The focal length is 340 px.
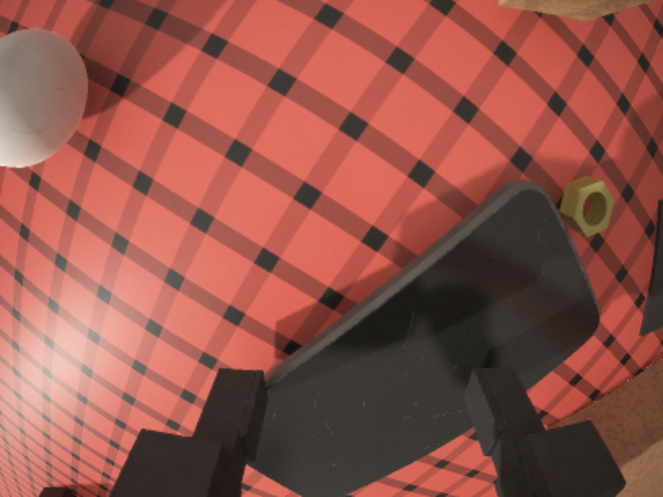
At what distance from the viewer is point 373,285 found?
0.332 feet

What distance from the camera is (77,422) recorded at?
0.13 m

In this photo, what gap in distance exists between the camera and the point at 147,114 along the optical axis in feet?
0.28

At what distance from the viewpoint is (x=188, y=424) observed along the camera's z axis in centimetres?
12.2

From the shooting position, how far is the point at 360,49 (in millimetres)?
80

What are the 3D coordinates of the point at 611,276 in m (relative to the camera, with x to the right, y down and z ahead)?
(0.106, 0.009, 0.100)

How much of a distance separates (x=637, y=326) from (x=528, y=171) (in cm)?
9.8

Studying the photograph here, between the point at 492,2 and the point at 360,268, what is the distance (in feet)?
0.29

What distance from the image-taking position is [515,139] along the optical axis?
0.09 m

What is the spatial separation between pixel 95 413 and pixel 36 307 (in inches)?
2.28

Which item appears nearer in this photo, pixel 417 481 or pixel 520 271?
pixel 520 271

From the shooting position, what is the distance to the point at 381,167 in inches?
3.56

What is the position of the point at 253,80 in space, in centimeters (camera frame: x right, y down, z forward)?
(-2.1, -4.5, 8.3)

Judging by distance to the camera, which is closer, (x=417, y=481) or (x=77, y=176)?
(x=77, y=176)

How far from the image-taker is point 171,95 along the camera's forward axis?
0.274ft

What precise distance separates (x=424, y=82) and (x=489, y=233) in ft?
0.15
